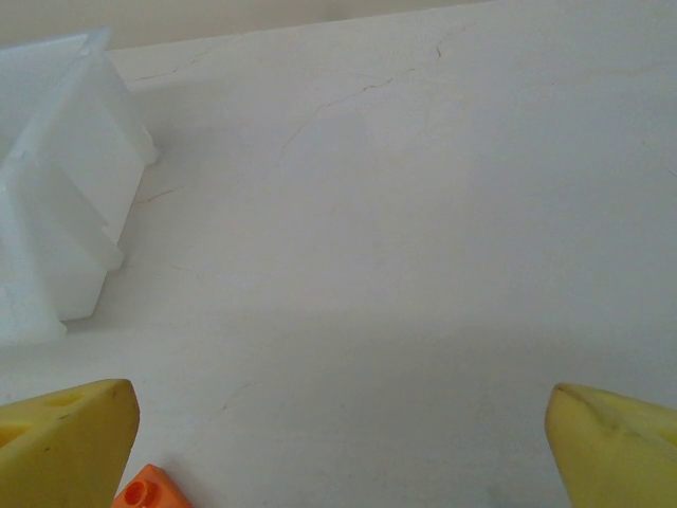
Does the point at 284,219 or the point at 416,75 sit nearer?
the point at 284,219

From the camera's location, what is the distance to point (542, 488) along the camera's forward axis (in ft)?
0.440

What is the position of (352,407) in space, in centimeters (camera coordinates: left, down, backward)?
(-0.6, 6.0, -16.1)

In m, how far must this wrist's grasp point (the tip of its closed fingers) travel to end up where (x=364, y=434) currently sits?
0.069

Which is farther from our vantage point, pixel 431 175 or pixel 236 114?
pixel 236 114

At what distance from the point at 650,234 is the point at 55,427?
0.224m

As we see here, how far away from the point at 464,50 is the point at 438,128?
9.4 centimetres

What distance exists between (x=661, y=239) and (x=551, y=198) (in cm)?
4.9

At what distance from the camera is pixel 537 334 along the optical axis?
0.165 m

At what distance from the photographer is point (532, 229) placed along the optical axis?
197mm

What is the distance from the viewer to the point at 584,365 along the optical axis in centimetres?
15.5

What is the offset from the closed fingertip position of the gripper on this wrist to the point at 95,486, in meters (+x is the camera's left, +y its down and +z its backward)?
(0.048, 0.012, 0.013)

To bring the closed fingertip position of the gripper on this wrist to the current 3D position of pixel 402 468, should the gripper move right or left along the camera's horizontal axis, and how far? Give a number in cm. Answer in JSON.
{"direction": "right", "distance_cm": 2.2}

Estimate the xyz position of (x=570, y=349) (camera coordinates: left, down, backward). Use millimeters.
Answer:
(-91, 37, -160)

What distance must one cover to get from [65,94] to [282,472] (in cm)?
20.3

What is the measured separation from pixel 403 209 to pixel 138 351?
0.148 m

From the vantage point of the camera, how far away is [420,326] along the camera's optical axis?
0.177 metres

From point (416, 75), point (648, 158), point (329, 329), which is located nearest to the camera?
point (329, 329)

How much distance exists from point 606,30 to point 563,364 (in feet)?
0.853

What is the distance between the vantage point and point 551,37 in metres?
0.295

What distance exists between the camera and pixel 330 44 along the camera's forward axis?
0.347m

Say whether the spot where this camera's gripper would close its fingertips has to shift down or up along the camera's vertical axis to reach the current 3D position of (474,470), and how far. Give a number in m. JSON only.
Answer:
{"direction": "down", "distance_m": 0.040}

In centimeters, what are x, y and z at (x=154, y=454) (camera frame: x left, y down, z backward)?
(7.2, 7.9, -16.3)

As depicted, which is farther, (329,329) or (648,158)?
(648,158)

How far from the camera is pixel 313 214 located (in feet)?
0.751

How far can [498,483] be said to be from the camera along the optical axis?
13.7 cm

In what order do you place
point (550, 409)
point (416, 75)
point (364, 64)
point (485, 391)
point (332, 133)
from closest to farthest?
point (550, 409), point (485, 391), point (332, 133), point (416, 75), point (364, 64)
